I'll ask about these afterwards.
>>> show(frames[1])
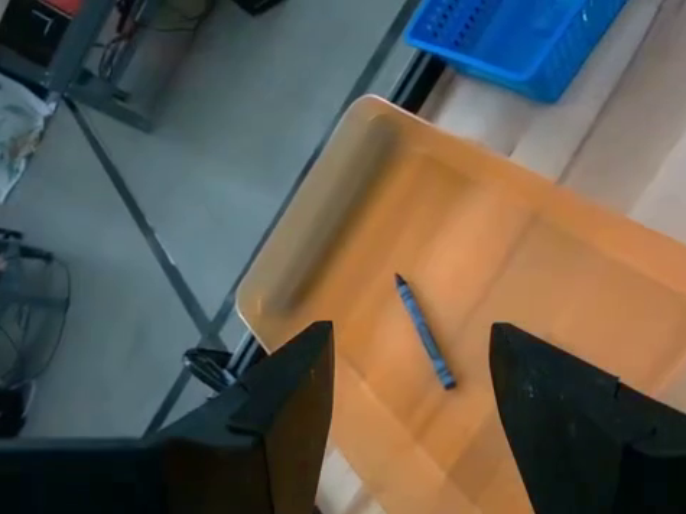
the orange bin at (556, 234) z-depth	0.278 m.
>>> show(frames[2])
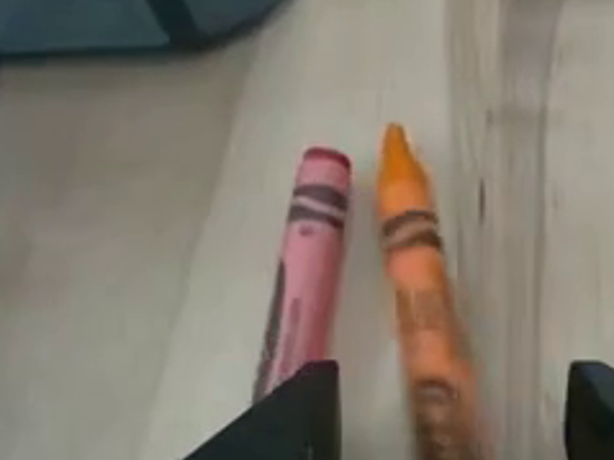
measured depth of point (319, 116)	0.144 m.
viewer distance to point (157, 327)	0.130 m.
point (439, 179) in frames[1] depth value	0.344 m.
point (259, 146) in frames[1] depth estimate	1.996 m.
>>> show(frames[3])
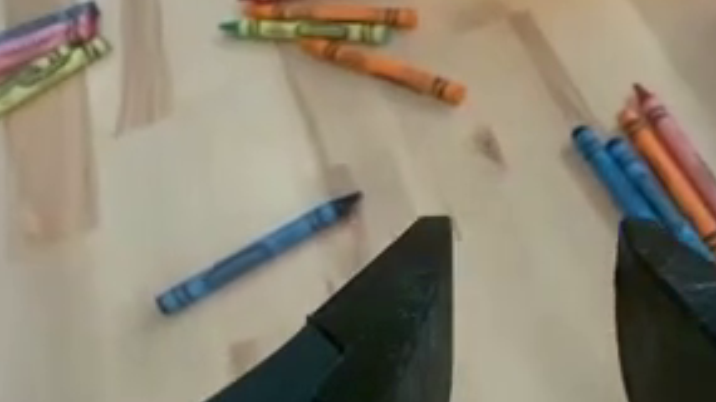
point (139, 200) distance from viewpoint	0.384 m.
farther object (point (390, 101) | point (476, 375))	Point (390, 101).
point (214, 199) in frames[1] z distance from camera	2.114 m.
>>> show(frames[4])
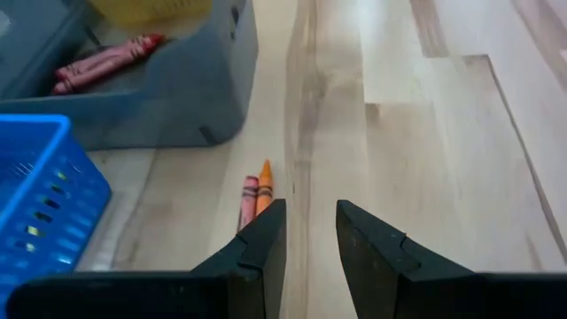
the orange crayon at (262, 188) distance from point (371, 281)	0.098 m.
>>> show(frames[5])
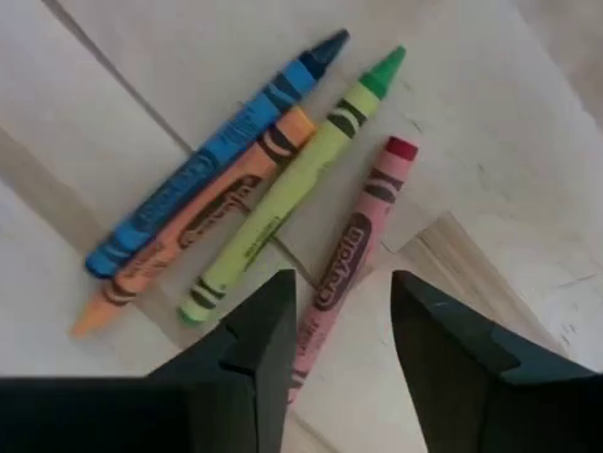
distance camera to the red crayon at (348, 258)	0.116 m.
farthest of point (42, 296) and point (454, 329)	Point (42, 296).
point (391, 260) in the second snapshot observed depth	0.120 m.
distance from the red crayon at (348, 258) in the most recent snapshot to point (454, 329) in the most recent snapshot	0.046 m.
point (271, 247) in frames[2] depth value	0.133 m.
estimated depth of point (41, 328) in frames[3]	0.360 m.
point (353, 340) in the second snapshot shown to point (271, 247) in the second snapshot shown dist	0.022 m.
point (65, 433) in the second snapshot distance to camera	0.124 m.
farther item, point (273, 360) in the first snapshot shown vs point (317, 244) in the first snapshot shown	Point (317, 244) in the first snapshot shown.
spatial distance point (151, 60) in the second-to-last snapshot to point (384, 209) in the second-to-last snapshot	0.136 m.
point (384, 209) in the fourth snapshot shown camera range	0.154 m.
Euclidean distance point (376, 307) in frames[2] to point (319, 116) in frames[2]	0.038 m.
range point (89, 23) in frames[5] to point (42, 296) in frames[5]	0.079 m.
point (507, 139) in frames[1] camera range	0.319 m.
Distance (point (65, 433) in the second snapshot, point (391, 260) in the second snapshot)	0.054 m.
